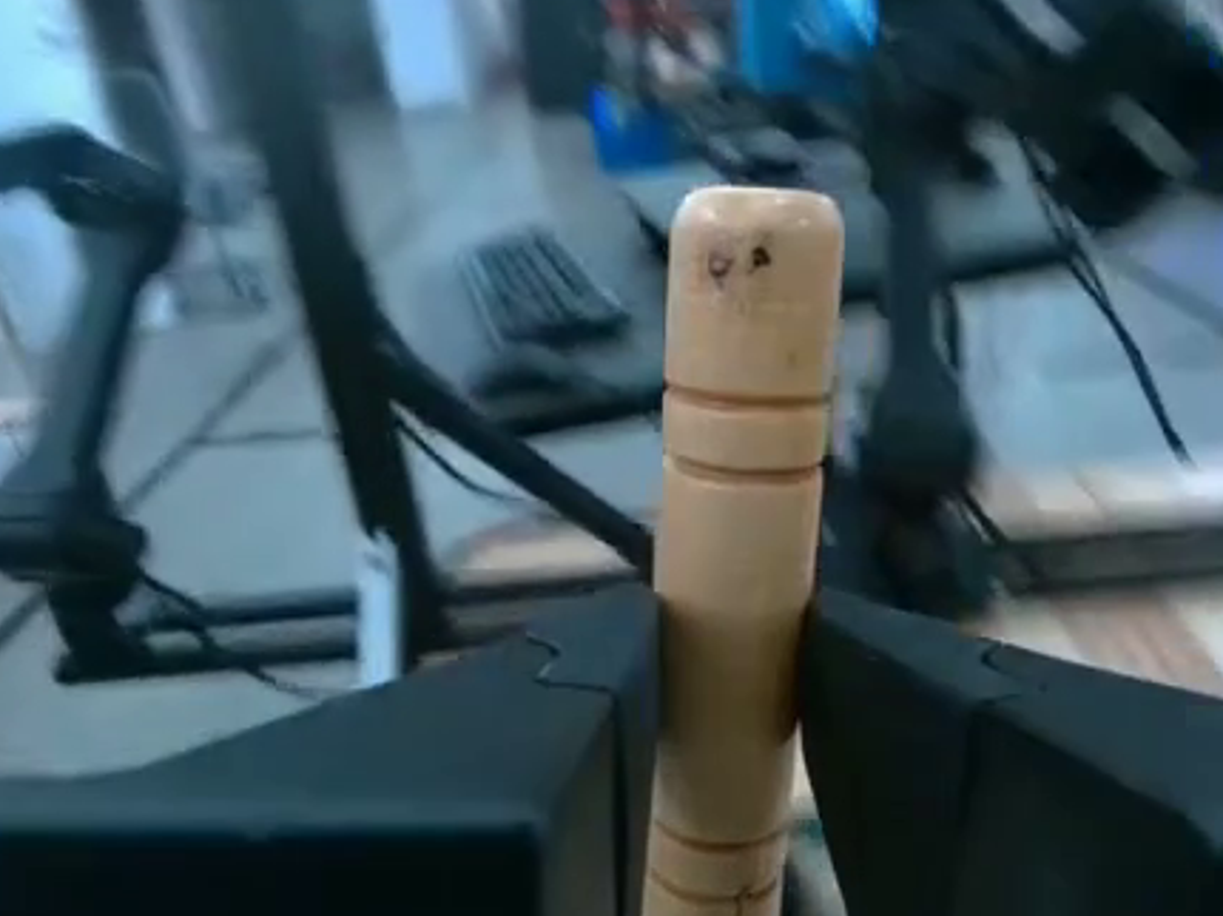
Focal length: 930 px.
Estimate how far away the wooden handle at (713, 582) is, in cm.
9.5
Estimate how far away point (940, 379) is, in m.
0.616
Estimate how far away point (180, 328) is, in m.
4.327
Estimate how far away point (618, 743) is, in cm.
6.3
